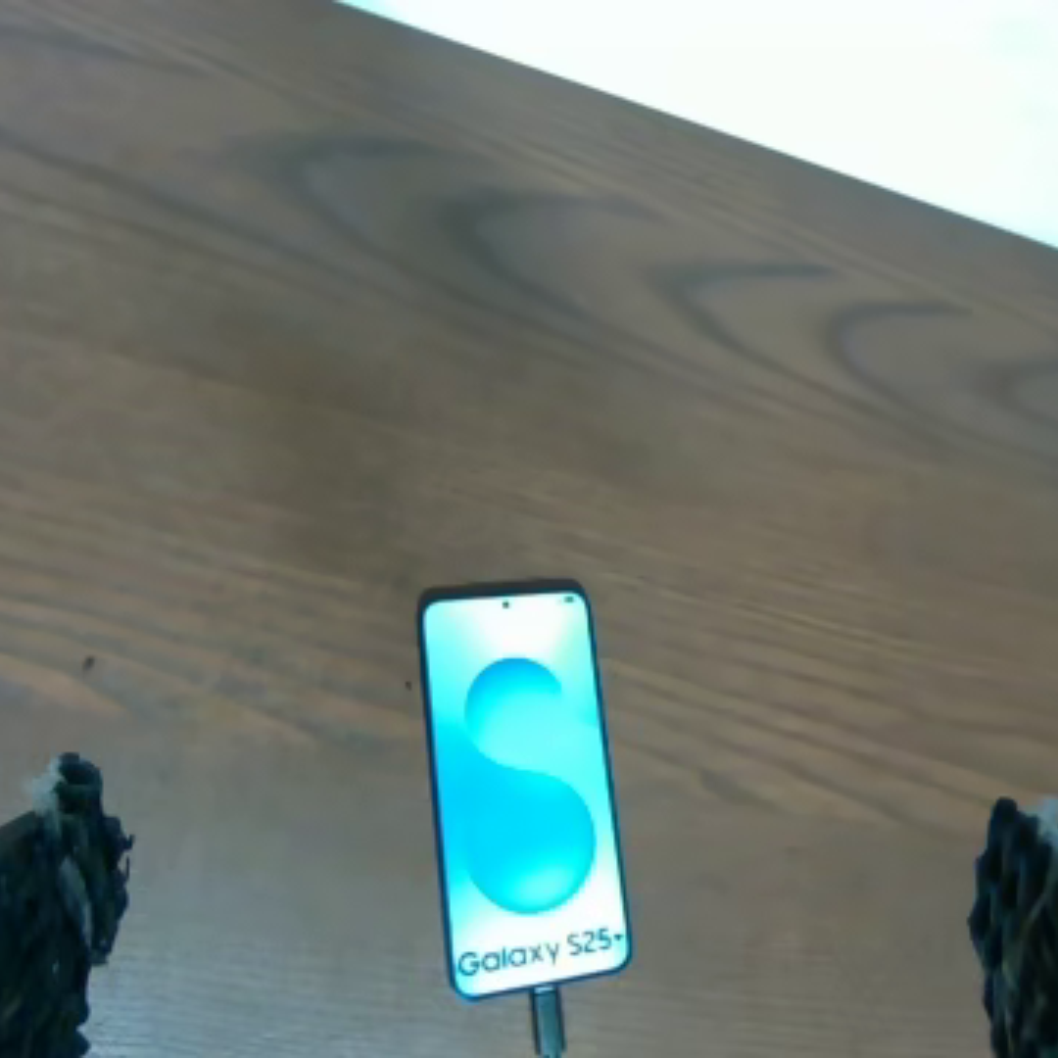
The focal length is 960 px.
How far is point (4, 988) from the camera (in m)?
0.082
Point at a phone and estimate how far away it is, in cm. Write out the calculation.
Location: (533, 891)
Endpoints: (507, 582), (541, 983)
Apparent size = √((541 - 507)² + (983 - 582)²) = 402 px
Physical size ≈ 16.2 cm
Depth = focal length · physical size / apparent size = 960 · 16.2 / 402 = 38.7 cm
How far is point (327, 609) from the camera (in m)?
0.394
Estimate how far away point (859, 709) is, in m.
0.458
